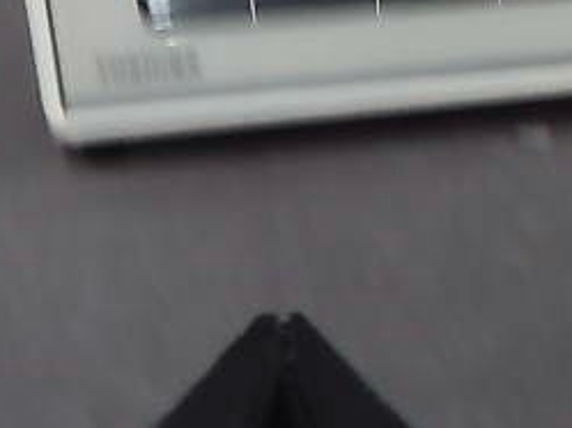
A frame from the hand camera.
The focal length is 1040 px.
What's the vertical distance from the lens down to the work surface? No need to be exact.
227 mm
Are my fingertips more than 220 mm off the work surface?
nope
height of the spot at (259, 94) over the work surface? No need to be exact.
37 mm
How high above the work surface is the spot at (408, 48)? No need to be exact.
51 mm
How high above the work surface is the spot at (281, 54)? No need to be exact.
54 mm
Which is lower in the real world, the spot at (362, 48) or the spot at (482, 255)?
the spot at (482, 255)
